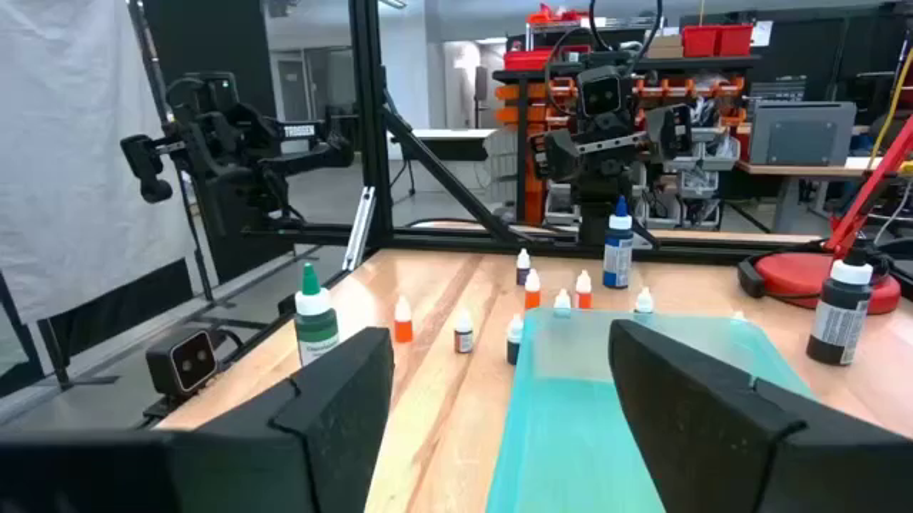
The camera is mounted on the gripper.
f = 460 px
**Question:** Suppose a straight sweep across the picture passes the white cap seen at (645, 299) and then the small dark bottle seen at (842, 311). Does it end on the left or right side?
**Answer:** right

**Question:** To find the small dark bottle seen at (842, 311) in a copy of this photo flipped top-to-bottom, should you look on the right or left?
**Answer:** right

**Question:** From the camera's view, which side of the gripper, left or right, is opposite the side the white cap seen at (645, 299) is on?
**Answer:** left

